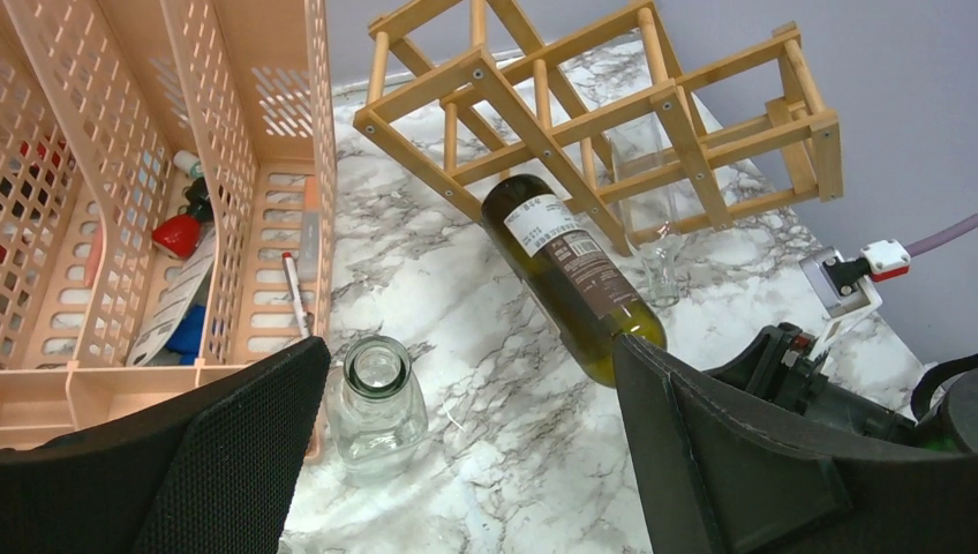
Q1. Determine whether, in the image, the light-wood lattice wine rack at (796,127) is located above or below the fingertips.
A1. above

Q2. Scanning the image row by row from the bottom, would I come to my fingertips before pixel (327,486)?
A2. no

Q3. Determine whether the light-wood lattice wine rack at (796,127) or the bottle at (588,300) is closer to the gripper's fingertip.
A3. bottle

